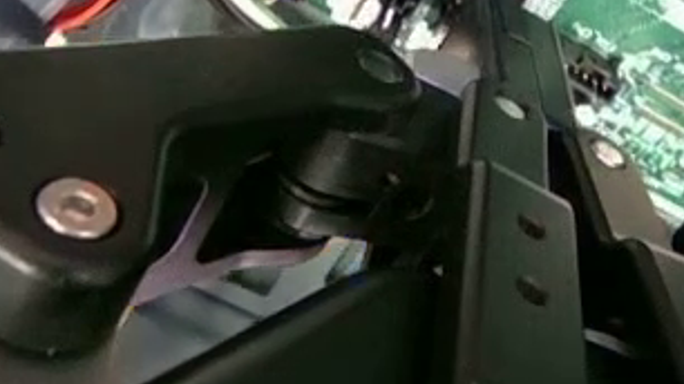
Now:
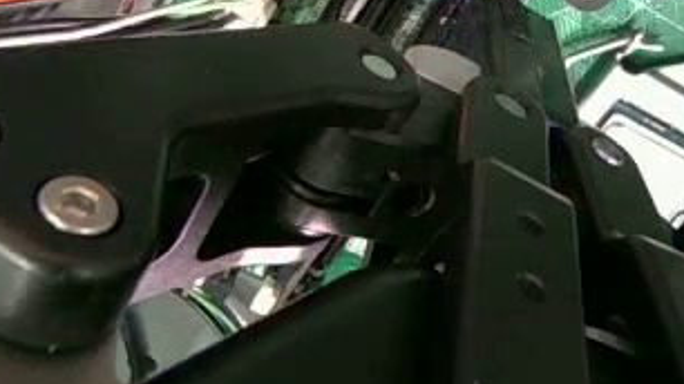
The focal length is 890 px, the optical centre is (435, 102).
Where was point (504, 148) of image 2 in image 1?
on the gripper
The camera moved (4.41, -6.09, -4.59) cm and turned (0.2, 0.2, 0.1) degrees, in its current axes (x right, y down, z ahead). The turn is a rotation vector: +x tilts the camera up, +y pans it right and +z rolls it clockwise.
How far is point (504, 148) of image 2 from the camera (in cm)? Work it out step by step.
Match in image 1: it moves with the camera, so can't triangulate
Estimated depth ~ 11.3 cm
